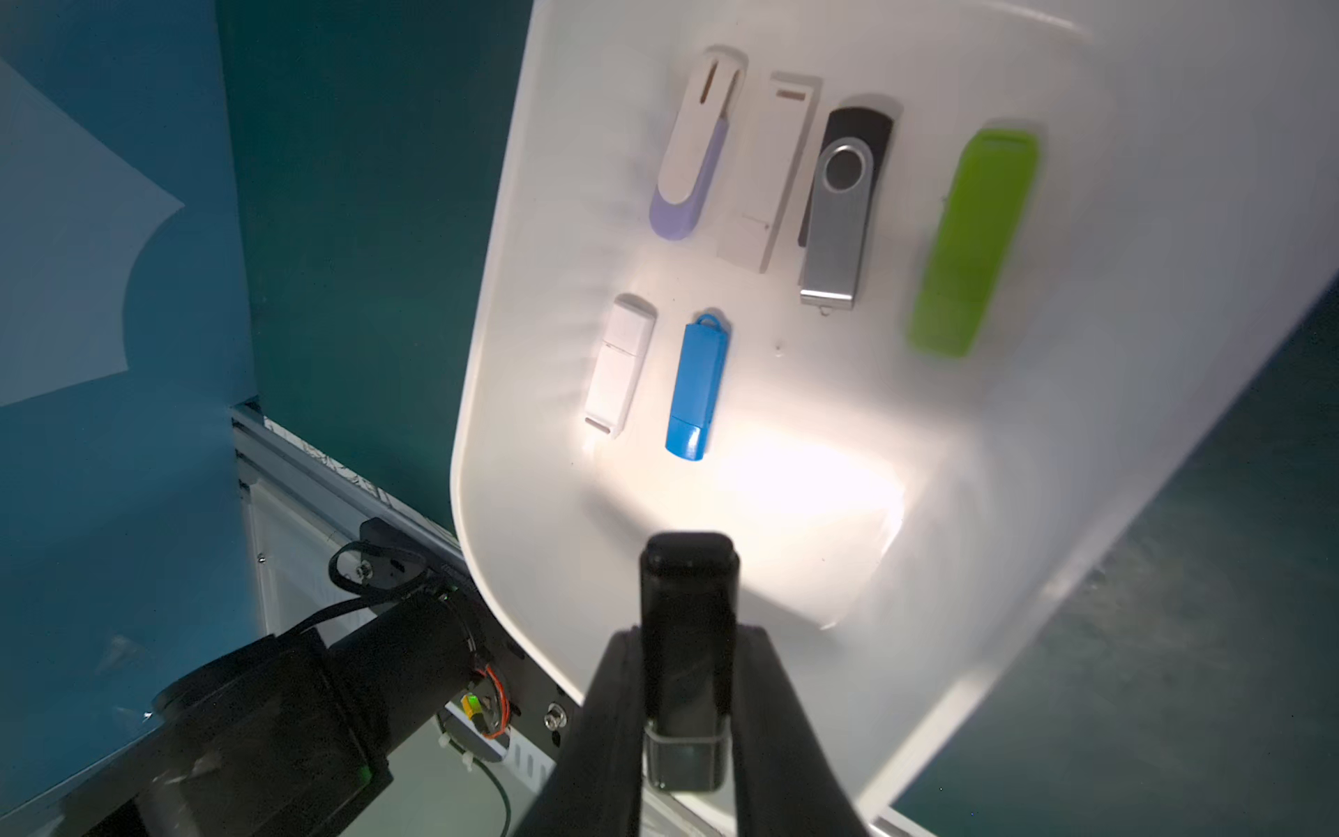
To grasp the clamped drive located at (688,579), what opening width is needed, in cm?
1.6 centimetres
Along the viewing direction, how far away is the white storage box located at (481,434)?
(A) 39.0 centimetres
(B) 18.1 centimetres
(B) 18.1 centimetres
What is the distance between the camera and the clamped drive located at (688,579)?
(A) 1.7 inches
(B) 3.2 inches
(B) 3.2 inches
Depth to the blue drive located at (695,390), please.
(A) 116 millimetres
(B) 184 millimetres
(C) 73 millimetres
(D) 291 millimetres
(B) 184 millimetres
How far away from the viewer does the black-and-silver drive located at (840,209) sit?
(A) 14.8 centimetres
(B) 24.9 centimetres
(A) 14.8 centimetres
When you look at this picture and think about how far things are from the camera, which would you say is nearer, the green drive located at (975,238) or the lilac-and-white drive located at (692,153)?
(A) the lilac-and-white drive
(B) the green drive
(B) the green drive
